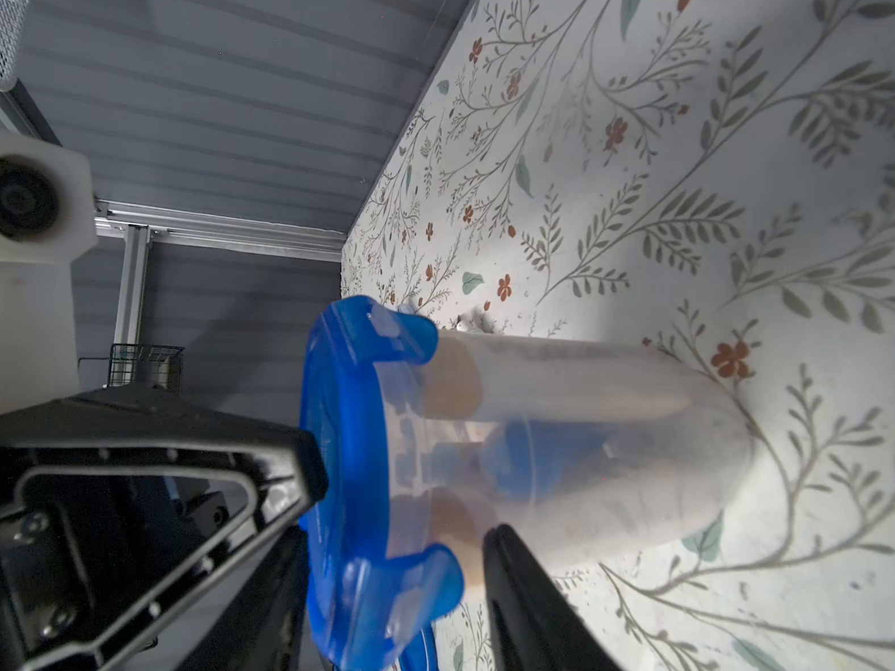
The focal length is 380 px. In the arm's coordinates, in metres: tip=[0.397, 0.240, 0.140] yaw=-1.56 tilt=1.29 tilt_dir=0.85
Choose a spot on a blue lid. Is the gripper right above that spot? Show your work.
Blue lid: pixel (374, 598)
Where the gripper would land: (567, 528)
Gap right in the picture ≈ 0.011 m (measured parallel to the ground, though from here the point appears left of the landing spot)
Gap up in the picture ≈ -0.005 m
Picture right, in the arm's axes = (cos(yaw), sin(yaw)) = (cos(-1.56), sin(-1.56)) = (0.011, -1.000)
Picture up, in the arm's axes = (-sin(yaw), cos(yaw)) = (1.000, 0.011)
Move = gap right · picture right + gap up · picture up = 0.011 · (0.011, -1.000) + (-0.005) · (1.000, 0.011) = (-0.005, -0.011) m
Goal = tip + move = (0.397, 0.240) + (-0.005, -0.011) = (0.392, 0.229) m
Length of the move = √((-0.005)² + (-0.011)²) = 0.012 m
Lined up (within 0.02 m)? 0.012 < 0.02, so yes
